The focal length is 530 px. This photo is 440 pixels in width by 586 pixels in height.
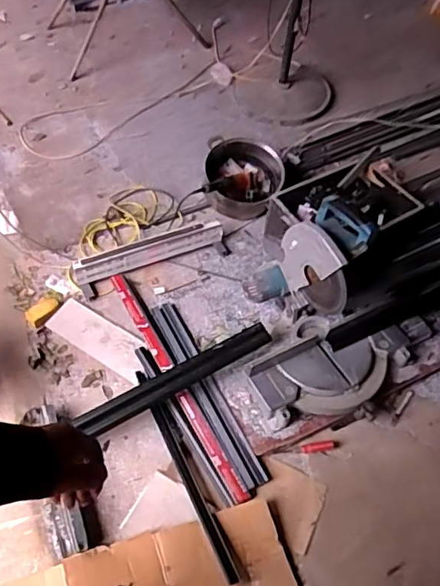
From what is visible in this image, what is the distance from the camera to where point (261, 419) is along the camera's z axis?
4.857 ft

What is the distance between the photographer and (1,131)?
6.740 feet

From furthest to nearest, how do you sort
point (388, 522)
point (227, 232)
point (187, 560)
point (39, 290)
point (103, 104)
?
point (103, 104)
point (227, 232)
point (39, 290)
point (388, 522)
point (187, 560)

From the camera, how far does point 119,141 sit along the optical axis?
2.055 metres

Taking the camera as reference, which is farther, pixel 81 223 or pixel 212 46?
pixel 212 46

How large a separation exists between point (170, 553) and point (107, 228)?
104.5 cm

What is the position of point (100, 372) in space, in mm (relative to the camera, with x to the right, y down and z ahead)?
(-353, 232, 1537)

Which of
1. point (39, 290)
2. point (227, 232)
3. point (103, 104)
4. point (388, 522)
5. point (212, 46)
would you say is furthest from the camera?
point (212, 46)

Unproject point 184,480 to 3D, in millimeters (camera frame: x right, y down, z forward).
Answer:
(-98, 494, 1414)

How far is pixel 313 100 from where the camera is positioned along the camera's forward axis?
229.8 cm

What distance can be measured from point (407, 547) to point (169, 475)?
61.9 cm

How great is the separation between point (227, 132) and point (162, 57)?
2.025 feet

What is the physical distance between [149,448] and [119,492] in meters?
0.141

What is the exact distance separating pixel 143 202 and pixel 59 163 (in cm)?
38.2

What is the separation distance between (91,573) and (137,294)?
0.808 m

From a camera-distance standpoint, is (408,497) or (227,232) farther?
(227,232)

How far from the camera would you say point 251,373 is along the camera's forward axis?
4.912 ft

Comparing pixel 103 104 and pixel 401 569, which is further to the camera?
pixel 103 104

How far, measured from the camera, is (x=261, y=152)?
1913mm

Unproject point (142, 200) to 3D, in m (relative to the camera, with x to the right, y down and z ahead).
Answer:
(-0.284, -0.336, 1.914)

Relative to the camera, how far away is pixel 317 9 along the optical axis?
2.617m

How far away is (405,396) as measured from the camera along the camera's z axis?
62.30 inches

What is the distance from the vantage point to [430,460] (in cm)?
152.8
